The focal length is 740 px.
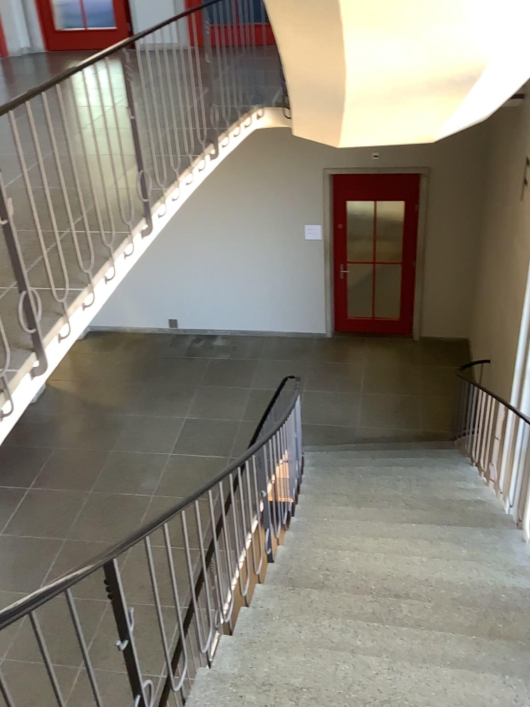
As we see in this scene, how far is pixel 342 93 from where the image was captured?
4.36 meters

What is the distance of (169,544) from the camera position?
2.73m

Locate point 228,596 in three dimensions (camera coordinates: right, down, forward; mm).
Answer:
(-176, 1177, 3624)

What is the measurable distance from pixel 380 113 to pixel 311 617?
314 centimetres

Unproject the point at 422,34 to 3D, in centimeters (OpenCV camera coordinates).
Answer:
(73, -147, 334)

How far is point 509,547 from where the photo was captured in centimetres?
481

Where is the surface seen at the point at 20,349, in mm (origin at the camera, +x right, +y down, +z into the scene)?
(-943, -14, 2875)

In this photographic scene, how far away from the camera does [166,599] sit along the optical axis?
2672 mm

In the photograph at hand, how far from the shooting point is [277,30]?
144 inches

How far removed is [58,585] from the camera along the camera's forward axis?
6.17 ft

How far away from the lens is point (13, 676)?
5.73 ft

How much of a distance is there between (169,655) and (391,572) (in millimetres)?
1880

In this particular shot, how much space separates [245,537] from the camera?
3.81 metres

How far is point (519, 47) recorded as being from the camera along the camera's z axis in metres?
3.61
